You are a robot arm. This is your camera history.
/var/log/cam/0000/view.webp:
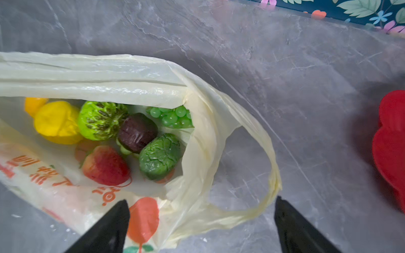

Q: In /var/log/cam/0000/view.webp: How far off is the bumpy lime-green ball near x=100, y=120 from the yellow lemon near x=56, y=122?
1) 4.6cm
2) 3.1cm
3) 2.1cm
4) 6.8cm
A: 4
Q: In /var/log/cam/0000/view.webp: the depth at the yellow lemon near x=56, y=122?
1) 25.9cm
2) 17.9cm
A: 1
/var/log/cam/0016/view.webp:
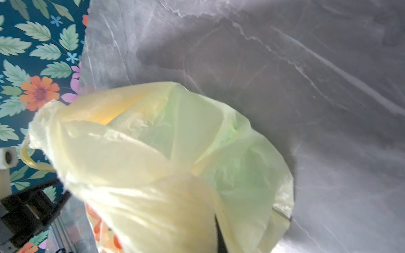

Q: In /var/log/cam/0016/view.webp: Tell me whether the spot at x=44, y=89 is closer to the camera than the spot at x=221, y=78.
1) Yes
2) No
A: 2
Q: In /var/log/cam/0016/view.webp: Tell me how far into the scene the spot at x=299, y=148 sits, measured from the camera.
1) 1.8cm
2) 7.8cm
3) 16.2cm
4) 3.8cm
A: 3
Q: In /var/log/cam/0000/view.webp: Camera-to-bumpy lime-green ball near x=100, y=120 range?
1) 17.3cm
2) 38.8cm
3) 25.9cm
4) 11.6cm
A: 3
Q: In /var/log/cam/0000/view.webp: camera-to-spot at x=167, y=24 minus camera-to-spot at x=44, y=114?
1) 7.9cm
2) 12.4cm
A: 2
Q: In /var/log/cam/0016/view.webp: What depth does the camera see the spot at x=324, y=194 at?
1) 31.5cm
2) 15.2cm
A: 2
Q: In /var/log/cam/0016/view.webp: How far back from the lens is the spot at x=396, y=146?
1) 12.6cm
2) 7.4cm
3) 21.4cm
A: 1
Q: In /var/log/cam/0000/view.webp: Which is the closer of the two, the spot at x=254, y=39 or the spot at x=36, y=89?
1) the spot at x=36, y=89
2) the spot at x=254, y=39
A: 1
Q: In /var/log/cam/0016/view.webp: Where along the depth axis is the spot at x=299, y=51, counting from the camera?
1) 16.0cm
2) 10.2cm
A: 1
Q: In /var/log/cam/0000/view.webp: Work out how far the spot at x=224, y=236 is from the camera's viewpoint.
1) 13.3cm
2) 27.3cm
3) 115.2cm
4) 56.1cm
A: 2
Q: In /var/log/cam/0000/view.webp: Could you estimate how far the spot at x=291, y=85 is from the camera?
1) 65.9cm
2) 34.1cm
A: 2
